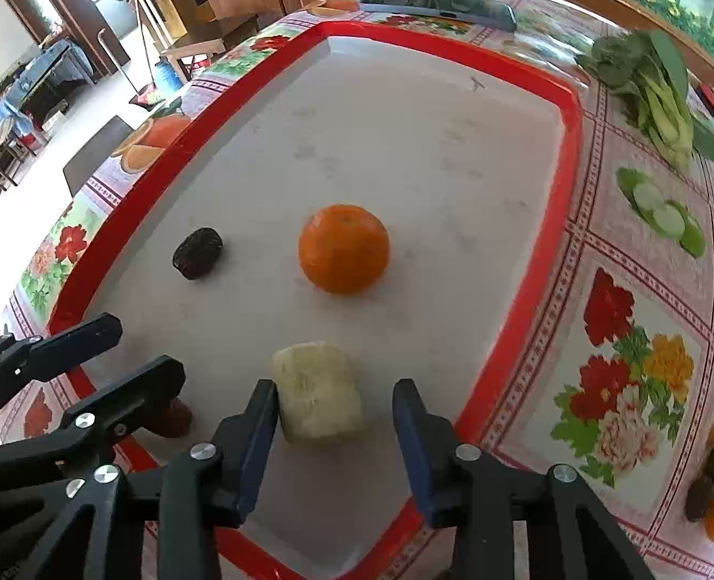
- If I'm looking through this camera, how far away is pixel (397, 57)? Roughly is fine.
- Depth: 8 inches.
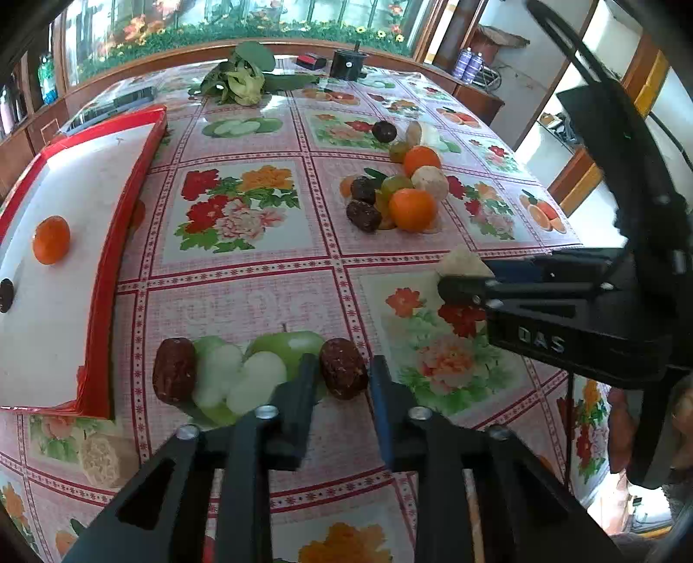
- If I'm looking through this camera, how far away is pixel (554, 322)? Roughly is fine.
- Depth: 3 inches.
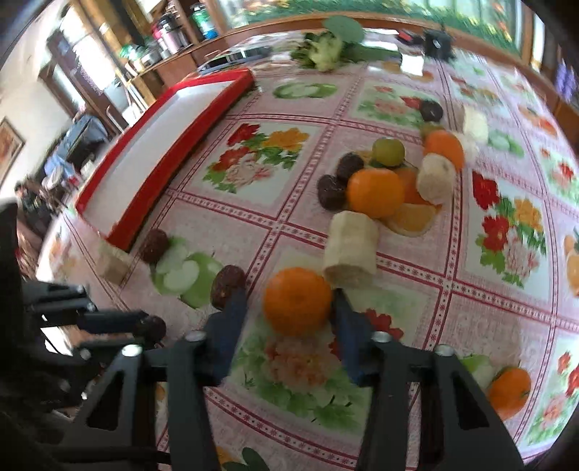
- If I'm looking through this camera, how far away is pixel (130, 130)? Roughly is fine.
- Depth: 11 inches.
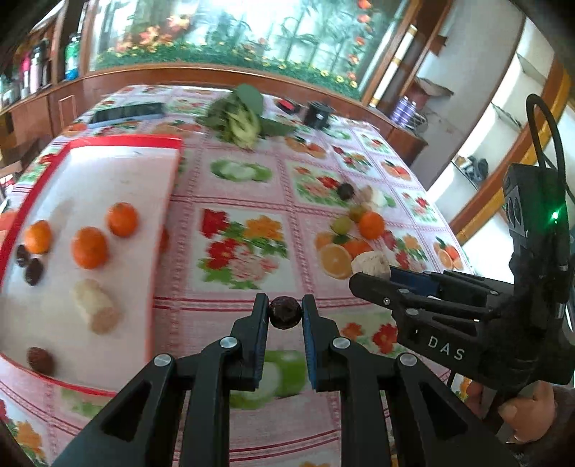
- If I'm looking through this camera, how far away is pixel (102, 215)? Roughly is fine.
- Depth: 7 inches.
